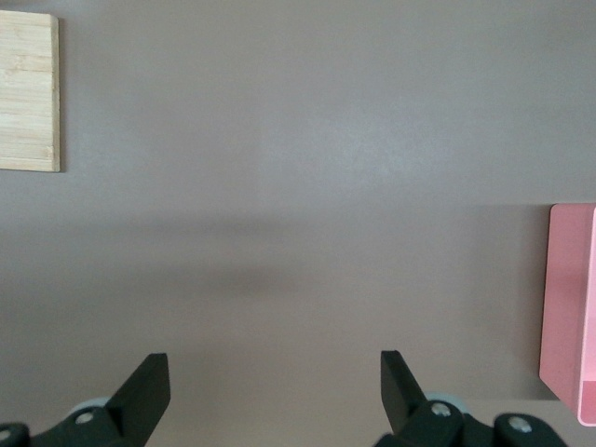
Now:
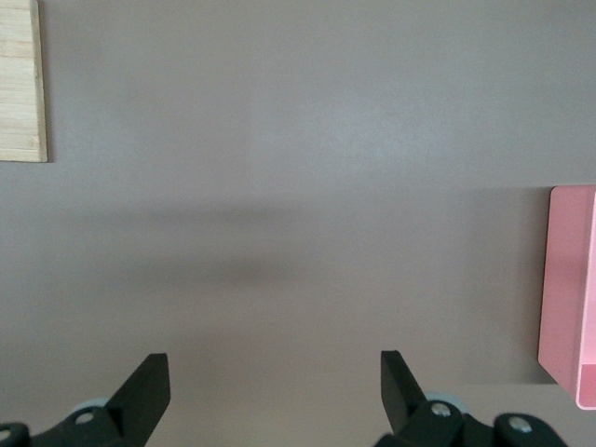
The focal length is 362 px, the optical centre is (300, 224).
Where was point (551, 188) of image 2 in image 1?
[551, 205]
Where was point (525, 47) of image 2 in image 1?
[525, 69]
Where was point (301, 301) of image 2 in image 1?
[305, 312]
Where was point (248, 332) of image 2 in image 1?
[251, 343]
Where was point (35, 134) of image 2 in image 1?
[50, 145]
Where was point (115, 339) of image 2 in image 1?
[119, 347]
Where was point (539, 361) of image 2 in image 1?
[540, 377]
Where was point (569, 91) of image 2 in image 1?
[568, 112]
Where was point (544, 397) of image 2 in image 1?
[545, 413]
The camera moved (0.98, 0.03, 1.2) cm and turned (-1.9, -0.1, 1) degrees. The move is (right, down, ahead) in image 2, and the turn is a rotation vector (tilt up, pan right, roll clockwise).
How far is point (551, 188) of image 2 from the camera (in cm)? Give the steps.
In image 1: (551, 205)
Lens distortion: small
Without the rotation = (551, 205) rotated by (1.9, 0.1, -1) degrees = (552, 189)
Parallax in x = 552 - 551 = 1 px, too small to triangulate
Depth ~ 56.0 cm
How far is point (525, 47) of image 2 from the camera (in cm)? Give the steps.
In image 1: (525, 69)
Lens distortion: small
Without the rotation = (525, 69) rotated by (1.9, 0.1, -1) degrees = (526, 50)
Parallax in y = 50 - 47 = 3 px, too small to triangulate
Depth ~ 53.0 cm
